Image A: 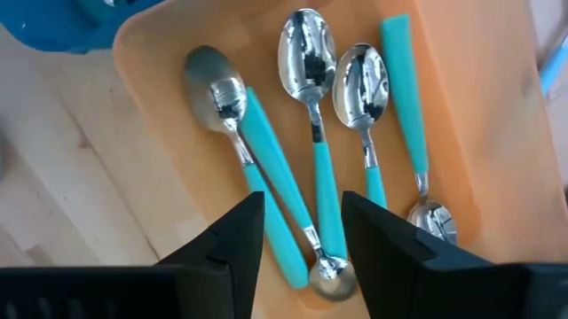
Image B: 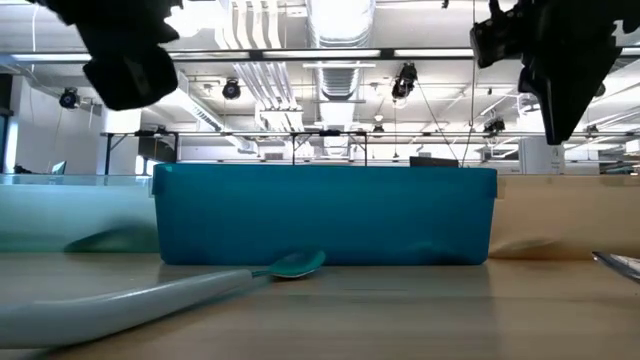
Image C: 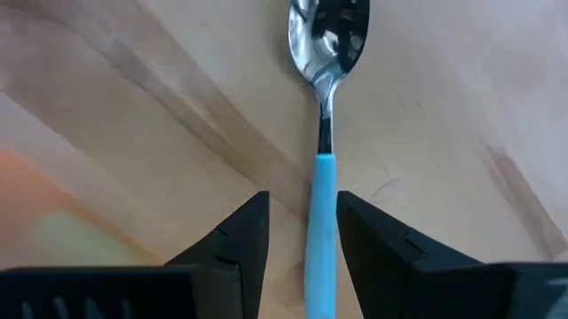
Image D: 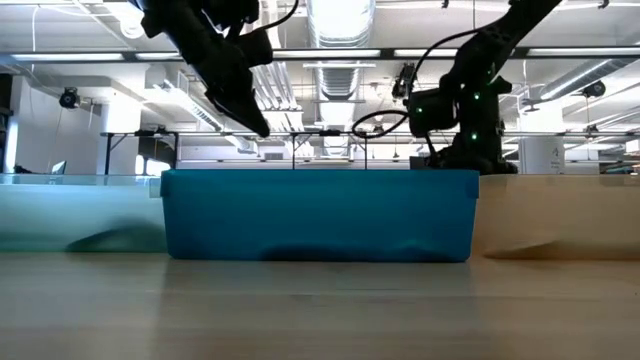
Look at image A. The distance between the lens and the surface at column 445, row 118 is 21.4 centimetres.
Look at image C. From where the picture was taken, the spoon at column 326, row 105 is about 11.8 centimetres away.
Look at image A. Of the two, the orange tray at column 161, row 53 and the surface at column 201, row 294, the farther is the orange tray at column 161, row 53.
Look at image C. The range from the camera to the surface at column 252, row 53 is 11.2 centimetres.
